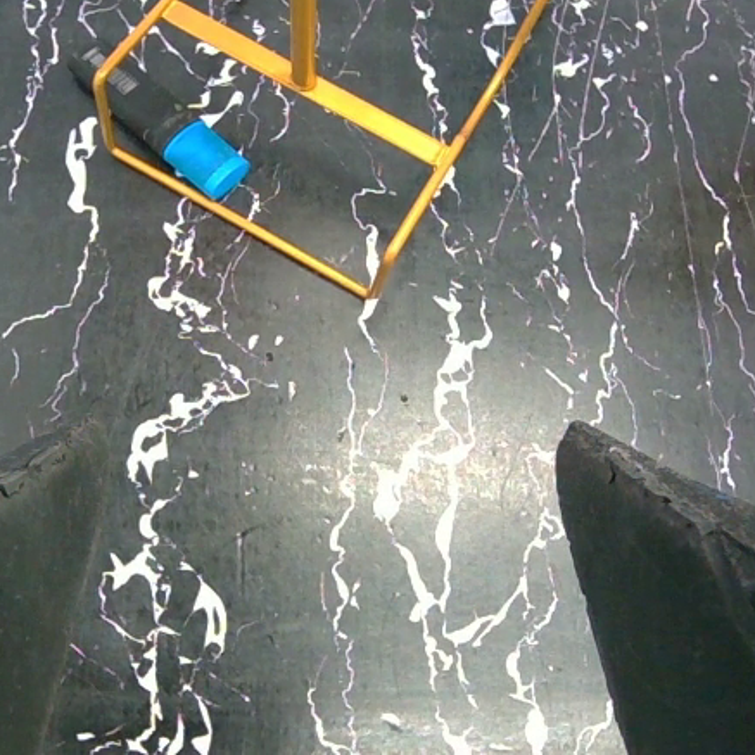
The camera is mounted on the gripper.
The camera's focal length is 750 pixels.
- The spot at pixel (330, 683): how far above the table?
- 0.0 cm.
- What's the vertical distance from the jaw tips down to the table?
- 18.0 cm.
